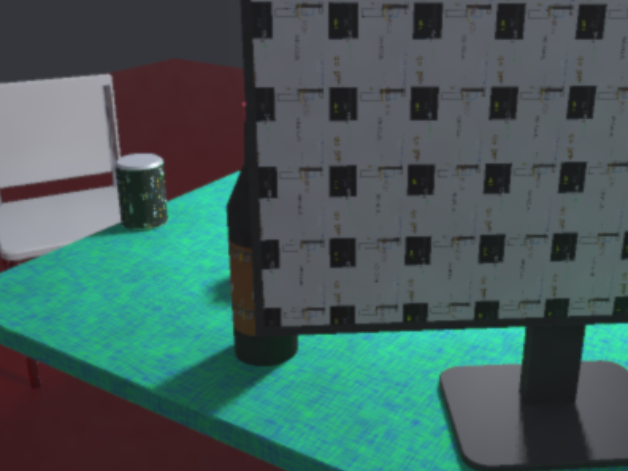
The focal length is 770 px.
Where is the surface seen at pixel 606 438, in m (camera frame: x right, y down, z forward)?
(0.291, 0.202, 0.751)

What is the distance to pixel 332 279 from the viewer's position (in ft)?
2.381

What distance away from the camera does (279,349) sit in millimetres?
897

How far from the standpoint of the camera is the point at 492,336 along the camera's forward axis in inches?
37.30

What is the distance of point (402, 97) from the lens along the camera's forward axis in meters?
0.656

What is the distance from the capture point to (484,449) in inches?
29.23

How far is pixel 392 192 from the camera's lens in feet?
2.268

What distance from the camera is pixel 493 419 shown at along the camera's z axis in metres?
0.784

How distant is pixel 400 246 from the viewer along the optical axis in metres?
0.713

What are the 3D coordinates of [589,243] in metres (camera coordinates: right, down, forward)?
(0.264, 0.008, 0.717)

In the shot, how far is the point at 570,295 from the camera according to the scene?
2.428 ft
